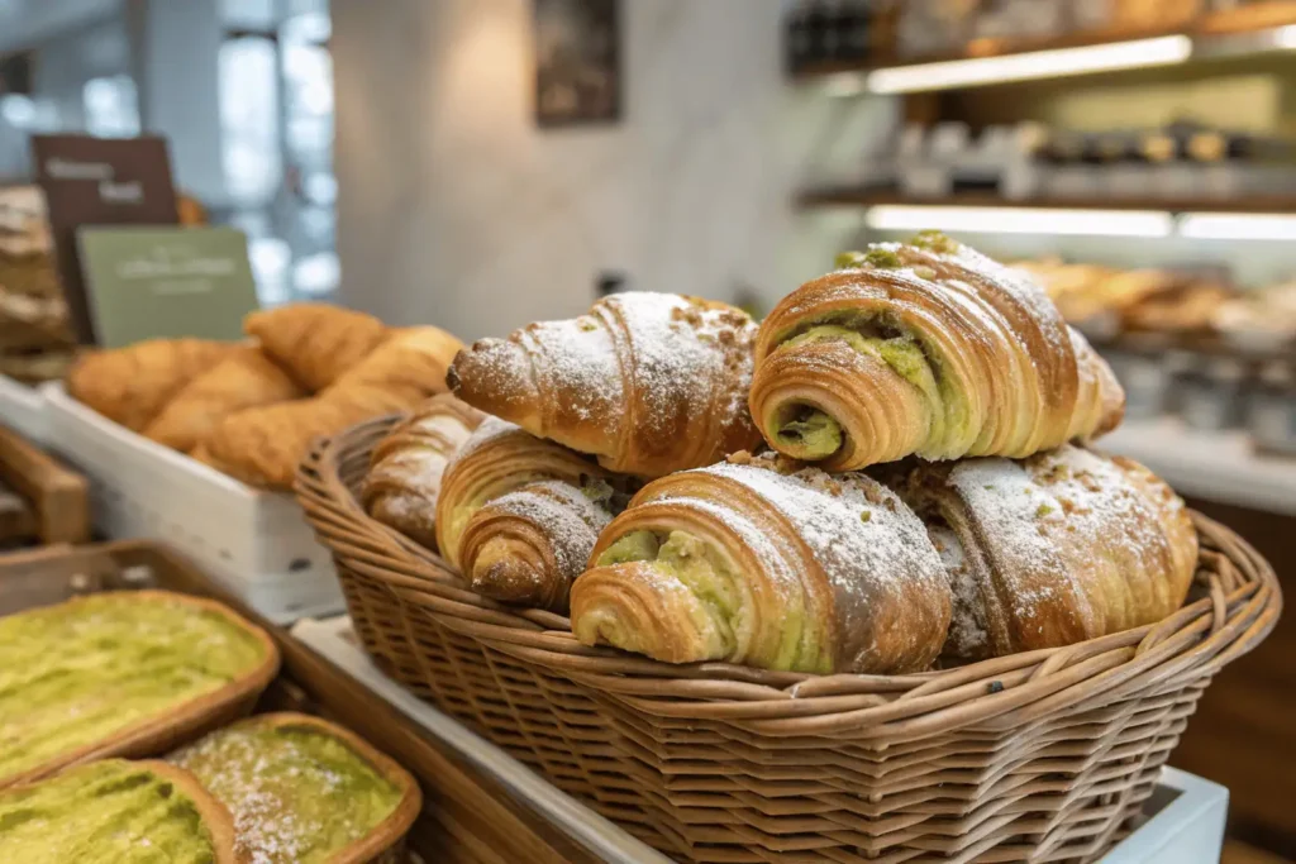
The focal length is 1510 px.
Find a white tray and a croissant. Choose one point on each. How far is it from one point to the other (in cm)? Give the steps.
White tray: pixel (196, 514), depth ≈ 92.9 cm
Croissant: pixel (766, 574), depth ≈ 53.1 cm
Difference in the image plane ≈ 31.9 cm
Depth difference = 92.9 - 53.1 = 39.8 cm
Distance = √(difference in the image plane² + depth difference²) = √(31.9² + 39.8²) = 51.0 cm
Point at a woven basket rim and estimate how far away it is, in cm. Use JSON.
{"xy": [809, 696], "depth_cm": 51.0}
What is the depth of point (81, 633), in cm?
79.4
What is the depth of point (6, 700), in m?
0.72
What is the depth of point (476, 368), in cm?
64.3
